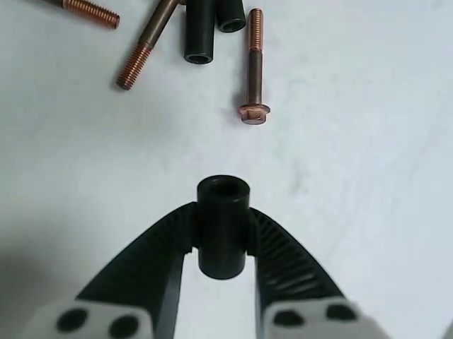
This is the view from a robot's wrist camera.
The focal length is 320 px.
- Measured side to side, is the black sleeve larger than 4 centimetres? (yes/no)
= no
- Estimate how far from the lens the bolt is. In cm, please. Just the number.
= 20.4
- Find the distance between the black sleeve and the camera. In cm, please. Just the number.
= 12.0
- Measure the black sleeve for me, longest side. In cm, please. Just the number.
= 4.3
